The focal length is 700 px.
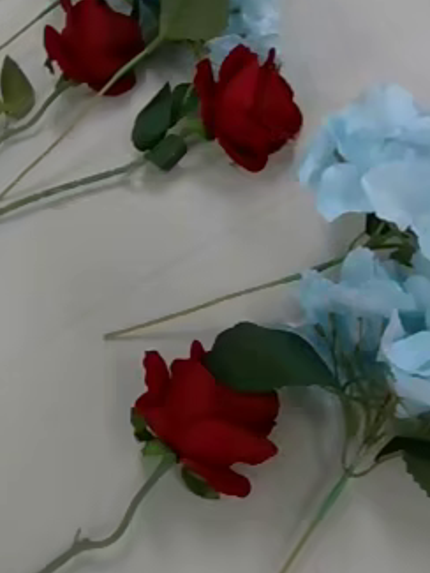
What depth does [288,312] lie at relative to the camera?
1.521 ft

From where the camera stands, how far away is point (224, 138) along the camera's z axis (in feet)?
1.68

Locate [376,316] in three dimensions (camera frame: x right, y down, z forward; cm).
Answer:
(8.5, 1.6, 36.2)

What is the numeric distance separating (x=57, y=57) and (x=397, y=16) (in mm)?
284

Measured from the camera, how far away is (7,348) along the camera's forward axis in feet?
1.68

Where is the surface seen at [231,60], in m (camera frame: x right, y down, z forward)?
(0.012, -0.160, 0.510)

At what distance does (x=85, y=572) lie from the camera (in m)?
0.41

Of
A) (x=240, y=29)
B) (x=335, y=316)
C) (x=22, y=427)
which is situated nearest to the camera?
(x=335, y=316)

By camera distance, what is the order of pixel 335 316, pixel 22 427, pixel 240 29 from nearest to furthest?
pixel 335 316 < pixel 22 427 < pixel 240 29

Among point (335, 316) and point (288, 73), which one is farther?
point (288, 73)

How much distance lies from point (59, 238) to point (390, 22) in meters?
0.32

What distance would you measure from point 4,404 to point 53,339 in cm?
5.8

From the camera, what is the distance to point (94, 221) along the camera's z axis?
55.7cm

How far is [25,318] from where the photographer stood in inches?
20.62

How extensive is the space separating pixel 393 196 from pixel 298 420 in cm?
15.3

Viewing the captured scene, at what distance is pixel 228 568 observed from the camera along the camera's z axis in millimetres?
384

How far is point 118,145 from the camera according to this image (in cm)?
59.5

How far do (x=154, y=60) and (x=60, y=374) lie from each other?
308mm

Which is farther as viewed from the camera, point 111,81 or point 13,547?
point 111,81

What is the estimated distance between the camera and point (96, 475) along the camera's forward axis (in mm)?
439

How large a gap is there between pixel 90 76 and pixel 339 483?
407mm

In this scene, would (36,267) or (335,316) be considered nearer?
(335,316)

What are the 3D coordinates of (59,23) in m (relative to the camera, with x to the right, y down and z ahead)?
(-0.153, -0.257, 0.712)
